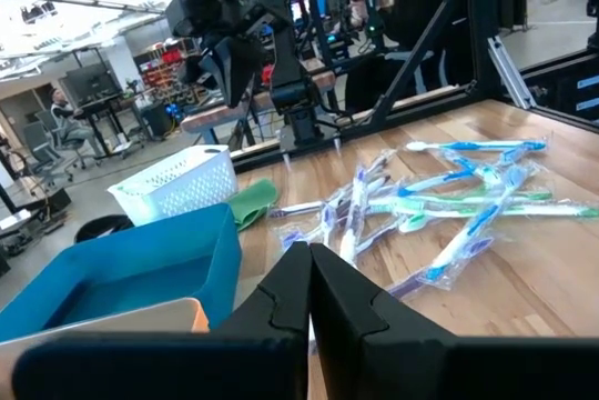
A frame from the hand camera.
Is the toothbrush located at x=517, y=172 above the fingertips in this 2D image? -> yes
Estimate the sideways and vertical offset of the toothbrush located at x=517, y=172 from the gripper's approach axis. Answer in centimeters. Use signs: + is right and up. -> [+25.8, -4.9]
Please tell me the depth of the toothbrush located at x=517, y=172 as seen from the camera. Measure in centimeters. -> 40.0
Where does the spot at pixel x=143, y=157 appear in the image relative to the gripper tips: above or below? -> above
